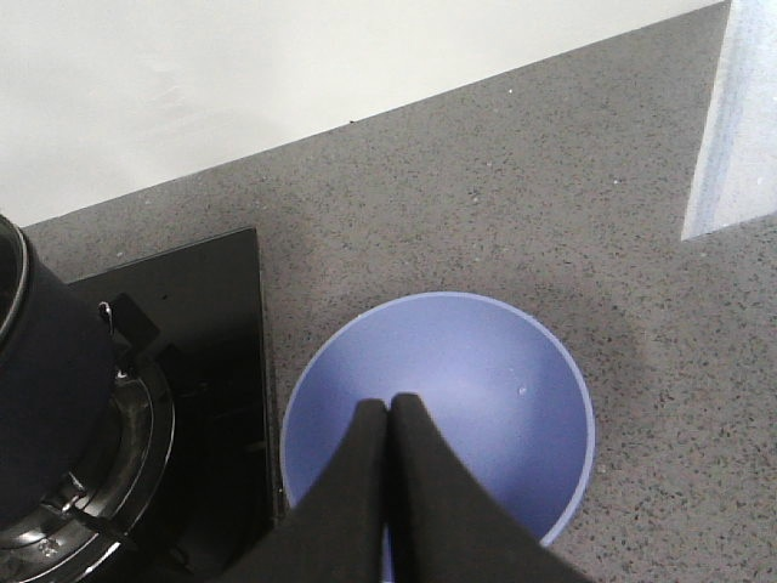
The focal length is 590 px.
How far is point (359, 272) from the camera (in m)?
0.448
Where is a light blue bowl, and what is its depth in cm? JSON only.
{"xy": [503, 391], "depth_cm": 34.0}
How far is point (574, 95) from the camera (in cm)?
51.6
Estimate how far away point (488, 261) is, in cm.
42.6
